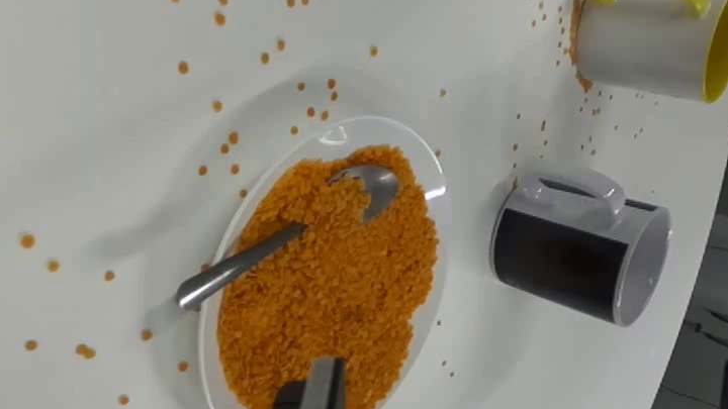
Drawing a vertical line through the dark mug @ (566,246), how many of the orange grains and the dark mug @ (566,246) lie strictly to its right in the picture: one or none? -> None
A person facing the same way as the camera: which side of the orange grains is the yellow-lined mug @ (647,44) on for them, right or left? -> Right
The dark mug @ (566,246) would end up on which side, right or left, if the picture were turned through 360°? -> Right
